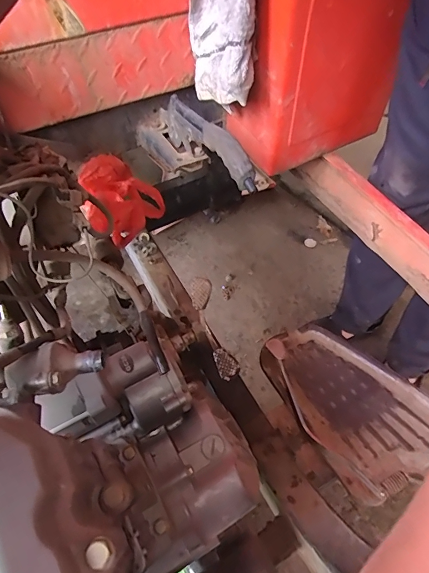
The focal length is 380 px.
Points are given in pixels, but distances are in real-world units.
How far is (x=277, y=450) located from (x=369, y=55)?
23.92 inches

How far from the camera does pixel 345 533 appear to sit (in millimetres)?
417

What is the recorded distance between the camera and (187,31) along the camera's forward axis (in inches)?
24.13

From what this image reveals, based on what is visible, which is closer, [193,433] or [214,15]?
[193,433]

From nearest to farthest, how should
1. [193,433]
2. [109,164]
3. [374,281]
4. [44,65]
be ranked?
[193,433], [44,65], [109,164], [374,281]

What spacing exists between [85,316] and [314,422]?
2.326ft

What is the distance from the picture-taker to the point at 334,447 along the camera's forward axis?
54.6 centimetres

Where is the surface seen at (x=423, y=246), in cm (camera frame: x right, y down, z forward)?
(33.4, -6.4, 60.1)

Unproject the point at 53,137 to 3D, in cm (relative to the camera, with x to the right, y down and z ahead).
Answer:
(-27.5, -25.3, 63.9)

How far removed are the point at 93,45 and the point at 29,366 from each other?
51.4cm

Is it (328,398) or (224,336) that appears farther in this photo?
(224,336)

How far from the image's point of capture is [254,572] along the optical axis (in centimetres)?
39.7

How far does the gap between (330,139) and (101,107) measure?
16.23 inches

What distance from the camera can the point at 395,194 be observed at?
651mm

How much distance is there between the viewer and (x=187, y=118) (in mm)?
588

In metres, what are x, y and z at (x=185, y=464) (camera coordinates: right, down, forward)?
(-0.027, 0.168, 0.354)

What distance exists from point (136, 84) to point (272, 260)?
667mm

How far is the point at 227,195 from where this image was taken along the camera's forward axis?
1.06 metres

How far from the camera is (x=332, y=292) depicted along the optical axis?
1.06 m

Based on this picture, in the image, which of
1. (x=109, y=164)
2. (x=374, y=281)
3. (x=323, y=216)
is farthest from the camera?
(x=323, y=216)

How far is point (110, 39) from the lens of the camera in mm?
562

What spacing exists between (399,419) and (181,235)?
0.87 meters
